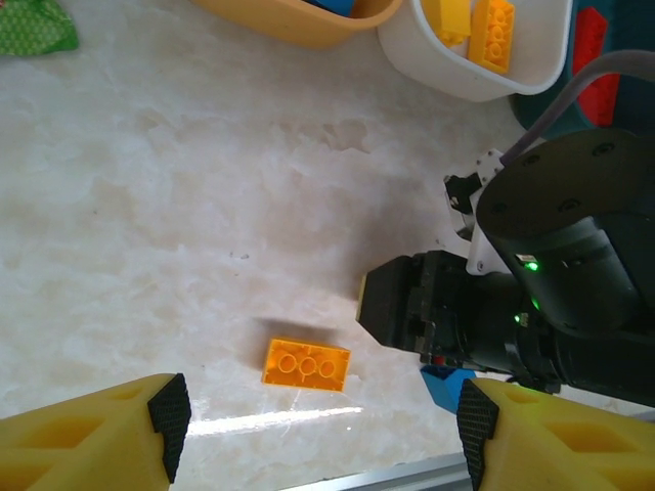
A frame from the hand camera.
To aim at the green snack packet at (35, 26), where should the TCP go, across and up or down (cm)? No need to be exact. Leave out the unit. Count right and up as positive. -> (-17, +9)
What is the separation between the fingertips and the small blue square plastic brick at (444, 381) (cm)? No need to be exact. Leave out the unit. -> 27
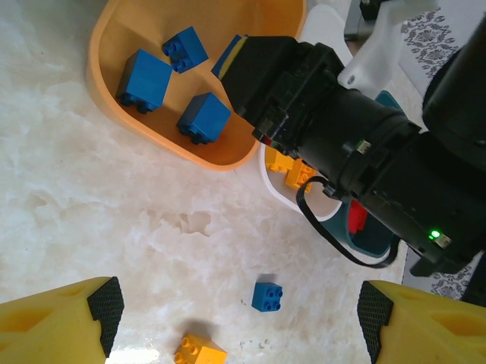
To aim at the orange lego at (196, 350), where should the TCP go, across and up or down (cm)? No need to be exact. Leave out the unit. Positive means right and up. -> (-4, -21)
